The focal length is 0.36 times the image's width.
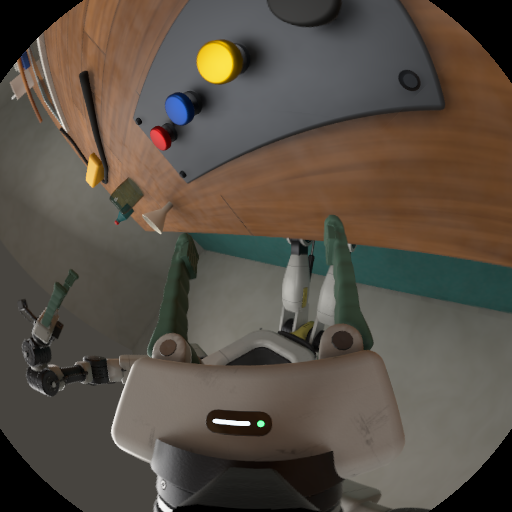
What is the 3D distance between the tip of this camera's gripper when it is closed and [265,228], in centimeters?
18.7

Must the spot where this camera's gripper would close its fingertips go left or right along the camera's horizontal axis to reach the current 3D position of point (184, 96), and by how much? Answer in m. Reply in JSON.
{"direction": "left", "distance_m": 0.081}

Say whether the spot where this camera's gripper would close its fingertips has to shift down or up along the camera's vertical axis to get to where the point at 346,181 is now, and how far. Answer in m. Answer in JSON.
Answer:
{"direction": "up", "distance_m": 0.063}

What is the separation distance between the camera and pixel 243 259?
311.3 centimetres

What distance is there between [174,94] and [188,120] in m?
0.038

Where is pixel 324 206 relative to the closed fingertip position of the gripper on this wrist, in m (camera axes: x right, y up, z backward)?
(0.087, 0.047, -0.050)

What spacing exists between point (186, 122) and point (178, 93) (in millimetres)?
39

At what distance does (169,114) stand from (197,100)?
0.040 meters

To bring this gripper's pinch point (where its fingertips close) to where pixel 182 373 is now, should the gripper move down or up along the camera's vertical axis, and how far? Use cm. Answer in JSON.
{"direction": "down", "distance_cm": 5.9}

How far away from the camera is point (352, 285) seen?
9.2 centimetres

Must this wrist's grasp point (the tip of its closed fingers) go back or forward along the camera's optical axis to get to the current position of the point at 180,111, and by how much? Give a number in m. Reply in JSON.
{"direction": "back", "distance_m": 0.021}

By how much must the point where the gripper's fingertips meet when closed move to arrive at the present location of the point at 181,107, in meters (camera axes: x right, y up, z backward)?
(-0.085, 0.147, 0.027)

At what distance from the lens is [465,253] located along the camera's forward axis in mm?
118

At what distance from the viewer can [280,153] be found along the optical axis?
196 millimetres

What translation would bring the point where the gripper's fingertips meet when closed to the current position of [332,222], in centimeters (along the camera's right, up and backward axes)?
(6.3, 1.1, 2.8)

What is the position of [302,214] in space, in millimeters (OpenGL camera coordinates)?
(69, 61, -265)

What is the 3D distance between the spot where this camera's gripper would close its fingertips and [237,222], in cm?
24.0

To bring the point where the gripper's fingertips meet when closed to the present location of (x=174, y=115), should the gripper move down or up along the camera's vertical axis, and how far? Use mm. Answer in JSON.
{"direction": "up", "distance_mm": 151}

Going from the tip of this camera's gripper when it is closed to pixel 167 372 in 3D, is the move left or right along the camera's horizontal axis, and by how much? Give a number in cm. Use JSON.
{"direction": "left", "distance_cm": 3.4}

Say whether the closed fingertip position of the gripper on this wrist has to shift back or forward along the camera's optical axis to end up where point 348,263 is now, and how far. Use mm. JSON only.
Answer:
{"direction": "back", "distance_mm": 68}
